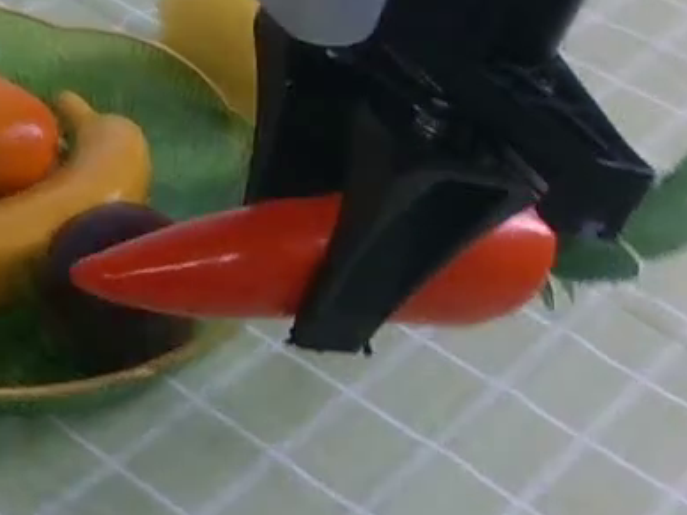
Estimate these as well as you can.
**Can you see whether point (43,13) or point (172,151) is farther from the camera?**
point (43,13)

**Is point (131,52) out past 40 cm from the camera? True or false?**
True

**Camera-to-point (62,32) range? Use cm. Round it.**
71

